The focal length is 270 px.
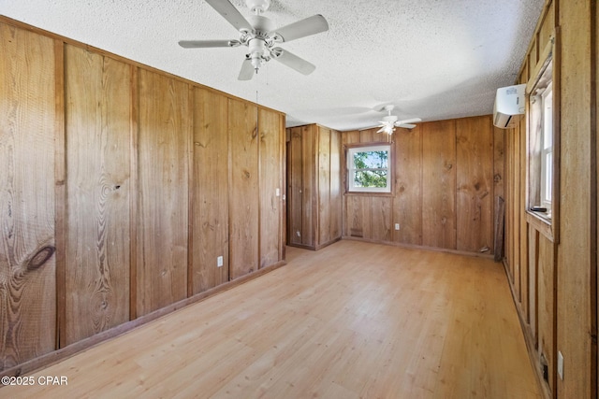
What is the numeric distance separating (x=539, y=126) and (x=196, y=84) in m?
3.18

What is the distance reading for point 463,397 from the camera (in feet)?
5.20

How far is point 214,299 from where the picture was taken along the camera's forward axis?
297 centimetres

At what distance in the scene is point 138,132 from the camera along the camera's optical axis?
2.43 meters

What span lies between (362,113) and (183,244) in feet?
10.7

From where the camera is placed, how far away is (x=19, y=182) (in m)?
1.81

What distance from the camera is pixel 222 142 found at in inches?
126

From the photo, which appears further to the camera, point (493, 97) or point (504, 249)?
point (504, 249)

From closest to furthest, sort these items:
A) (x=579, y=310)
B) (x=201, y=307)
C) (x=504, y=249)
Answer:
(x=579, y=310) < (x=201, y=307) < (x=504, y=249)

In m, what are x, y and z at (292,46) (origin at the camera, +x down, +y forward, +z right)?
(-1.22, 2.11, -0.06)

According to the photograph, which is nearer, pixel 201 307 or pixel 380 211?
pixel 201 307

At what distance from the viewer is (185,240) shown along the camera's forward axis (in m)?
2.84

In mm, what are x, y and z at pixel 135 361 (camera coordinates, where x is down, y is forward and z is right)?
(1187, 1942, -1204)

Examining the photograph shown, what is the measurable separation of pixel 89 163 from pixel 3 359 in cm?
143

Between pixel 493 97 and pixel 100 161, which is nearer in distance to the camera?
pixel 100 161

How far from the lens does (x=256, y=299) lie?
9.70 ft

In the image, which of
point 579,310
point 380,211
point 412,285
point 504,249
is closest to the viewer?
point 579,310

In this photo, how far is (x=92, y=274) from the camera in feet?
7.08

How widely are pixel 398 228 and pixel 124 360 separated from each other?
4.72 meters

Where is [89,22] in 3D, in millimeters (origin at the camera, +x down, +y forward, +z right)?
(-1214, 1819, -1442)

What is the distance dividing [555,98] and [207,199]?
117 inches

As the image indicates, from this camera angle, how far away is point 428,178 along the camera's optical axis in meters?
4.97

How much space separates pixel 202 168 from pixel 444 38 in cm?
256
